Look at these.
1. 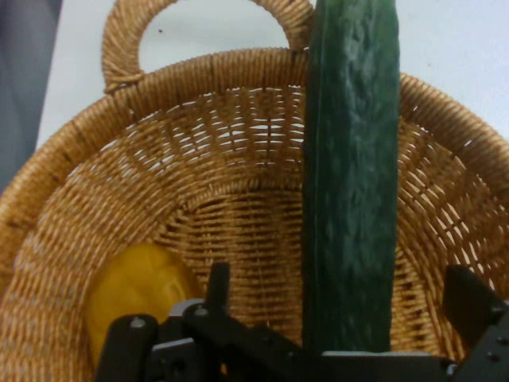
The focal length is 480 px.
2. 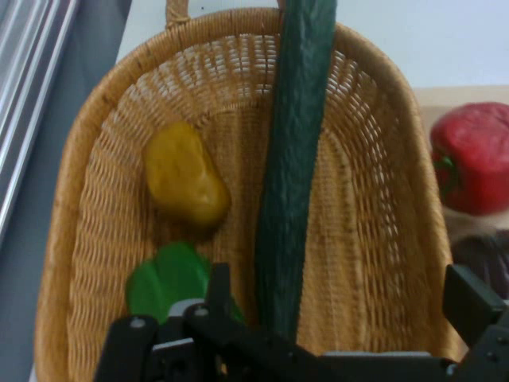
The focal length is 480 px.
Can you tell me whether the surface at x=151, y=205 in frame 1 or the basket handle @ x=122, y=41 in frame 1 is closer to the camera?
basket handle @ x=122, y=41 in frame 1
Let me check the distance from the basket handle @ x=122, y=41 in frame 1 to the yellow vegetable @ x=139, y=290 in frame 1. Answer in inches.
4.7
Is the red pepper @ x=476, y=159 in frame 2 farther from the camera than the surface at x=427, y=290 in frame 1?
Yep.
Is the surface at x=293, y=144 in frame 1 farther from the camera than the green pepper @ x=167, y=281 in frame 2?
Nope.
